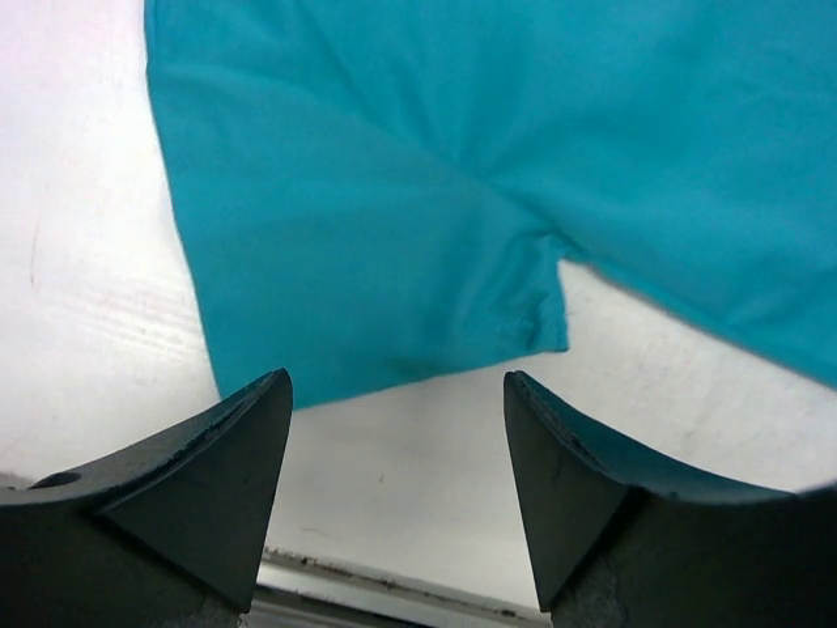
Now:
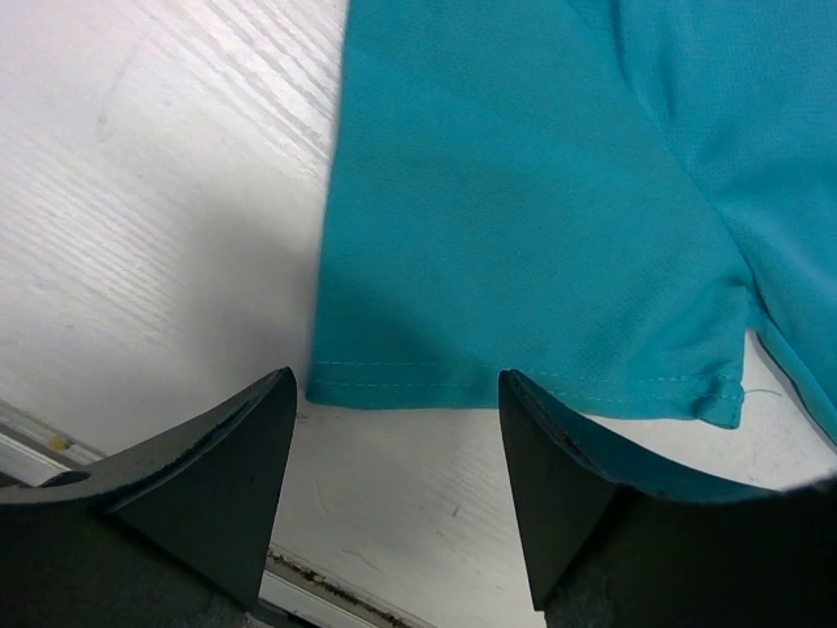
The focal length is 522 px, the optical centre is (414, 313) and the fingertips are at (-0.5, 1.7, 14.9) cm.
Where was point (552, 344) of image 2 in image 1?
[401, 329]
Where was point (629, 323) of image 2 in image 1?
[455, 295]
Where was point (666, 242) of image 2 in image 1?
[461, 224]
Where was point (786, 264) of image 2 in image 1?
[573, 207]
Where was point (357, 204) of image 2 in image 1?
[215, 275]
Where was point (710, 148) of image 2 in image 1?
[469, 145]
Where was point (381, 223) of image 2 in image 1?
[236, 281]
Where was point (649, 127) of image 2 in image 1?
[413, 148]
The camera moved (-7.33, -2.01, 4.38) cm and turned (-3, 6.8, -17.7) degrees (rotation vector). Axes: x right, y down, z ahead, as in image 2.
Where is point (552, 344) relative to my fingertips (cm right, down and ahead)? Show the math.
Same point in image 1: (401, 329)
Lens distortion: small
Corrected for the turn = (401, 329) rotated by (3, -6.8, 17.7) degrees = (339, 288)
Parallax in x = 339 - 552 = -213 px
Pixels from centre = 339 - 414 = -75 px
Depth = (focal length × move right - pixels from centre × move ahead) / parallax = (522 × (-7.33) - (-75) × 4.38) / (-213) = (-3826.26 - (-328.5)) / (-213) = -3497.76 / (-213) = 16.4 cm
Right of the camera = (x - centre x) × depth / focal length = (552 - 414) × 16.4 / 522 = 4.3 cm
Down from the camera = (y - centre y) × depth / focal length = (344 - 313) × 16.4 / 522 = 1.0 cm
From the fingertips = (right, down, depth) - fingertips = (4.3, 1.0, 16.4) - (-0.5, 1.7, 14.9) = (4.8, -0.7, 1.5) cm
Would closing now pinch that exact spot? no
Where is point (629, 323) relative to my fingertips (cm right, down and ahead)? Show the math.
Same point in image 1: (455, 295)
Lens distortion: small
Corrected for the turn = (455, 295) rotated by (3, -6.8, 17.7) degrees = (402, 272)
Parallax in x = 402 - 629 = -227 px
Pixels from centre = 402 - 414 = -12 px
Depth = (focal length × move right - pixels from centre × move ahead) / parallax = (522 × (-7.33) - (-12) × 4.38) / (-227) = (-3826.26 - (-52.56)) / (-227) = -3773.7 / (-227) = 16.6 cm
Right of the camera = (x - centre x) × depth / focal length = (629 - 414) × 16.6 / 522 = 6.8 cm
Down from the camera = (y - centre y) × depth / focal length = (323 - 313) × 16.6 / 522 = 0.3 cm
From the fingertips = (right, down, depth) - fingertips = (6.8, 0.3, 16.6) - (-0.5, 1.7, 14.9) = (7.3, -1.4, 1.7) cm
Would closing now pinch that exact spot? no
